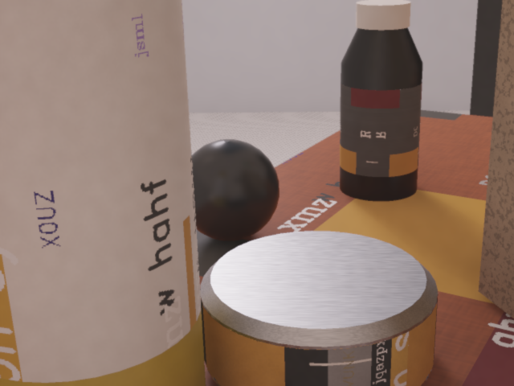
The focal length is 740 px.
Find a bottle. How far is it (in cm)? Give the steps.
Position in the image: (381, 104)
Edge pixels: (341, 100), (421, 101)
Span in the image = √((421 - 341)² + (101 - 100)²) = 80 px
Actual span ≈ 4.5 cm
Distance = focal length · actual span / span in the image = 740 · 4.5 / 80 = 41.6 cm
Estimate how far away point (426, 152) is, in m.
0.51
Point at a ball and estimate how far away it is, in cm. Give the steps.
Position in the image: (233, 190)
Edge pixels: (233, 139), (239, 239)
Span in the image = √((239 - 233)² + (239 - 139)²) = 100 px
Actual span ≈ 4.9 cm
Distance = focal length · actual span / span in the image = 740 · 4.9 / 100 = 36.3 cm
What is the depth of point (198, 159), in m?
0.36
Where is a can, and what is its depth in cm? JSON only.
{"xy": [318, 313], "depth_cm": 24.0}
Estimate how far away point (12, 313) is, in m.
0.19
